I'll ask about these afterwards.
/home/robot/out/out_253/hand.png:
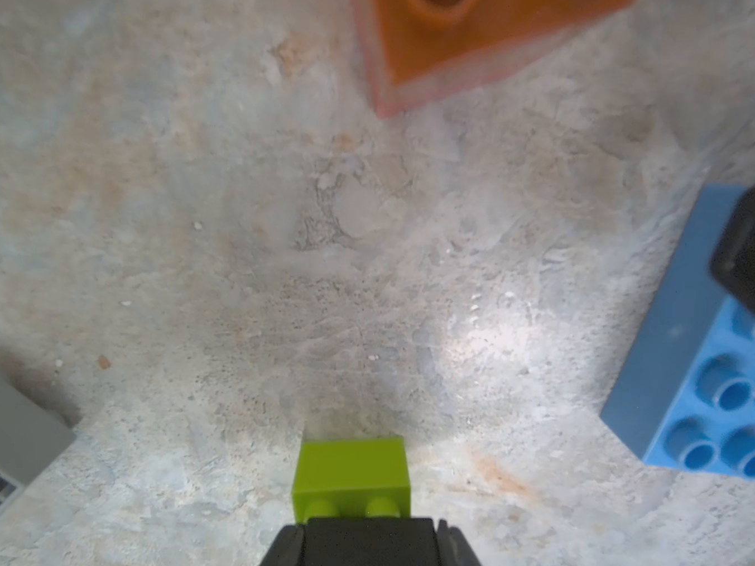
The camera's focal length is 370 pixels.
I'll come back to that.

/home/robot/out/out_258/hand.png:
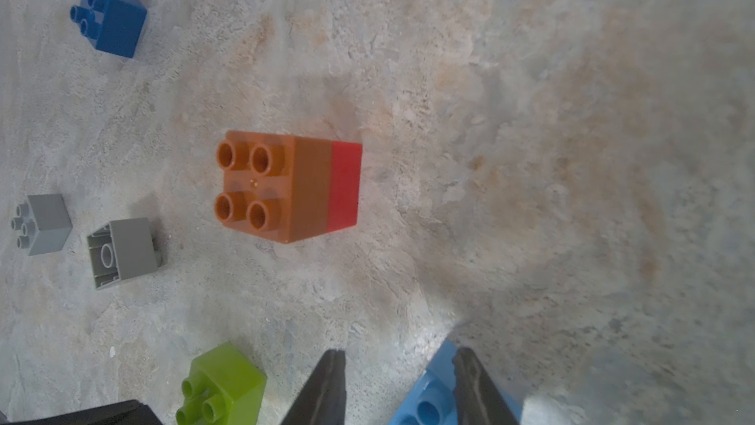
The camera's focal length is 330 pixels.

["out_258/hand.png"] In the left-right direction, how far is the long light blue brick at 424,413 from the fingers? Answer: 0.008 meters right
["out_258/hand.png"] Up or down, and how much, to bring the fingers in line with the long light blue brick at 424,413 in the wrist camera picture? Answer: 0.018 meters down
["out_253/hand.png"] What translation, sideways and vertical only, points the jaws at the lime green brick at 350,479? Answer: 0.006 meters left, then 0.013 meters up
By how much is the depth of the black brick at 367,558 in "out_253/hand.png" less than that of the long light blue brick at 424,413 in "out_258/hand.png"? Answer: 0.022 meters
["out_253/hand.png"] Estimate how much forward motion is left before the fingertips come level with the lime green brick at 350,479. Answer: roughly 0.007 meters
